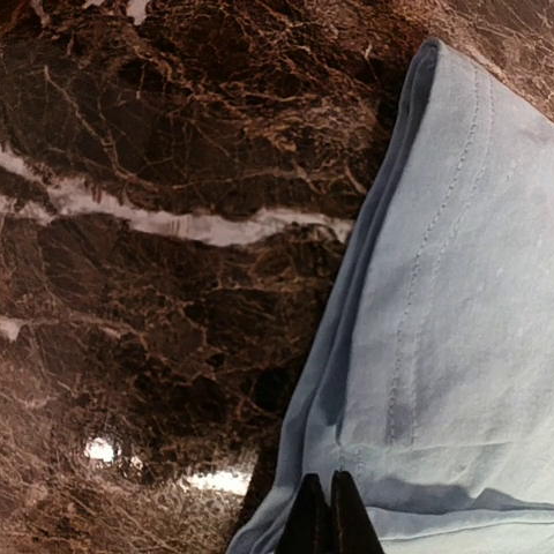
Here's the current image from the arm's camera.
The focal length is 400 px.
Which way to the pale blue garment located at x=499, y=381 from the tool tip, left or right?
Right.
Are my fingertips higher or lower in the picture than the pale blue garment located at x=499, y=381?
Lower.
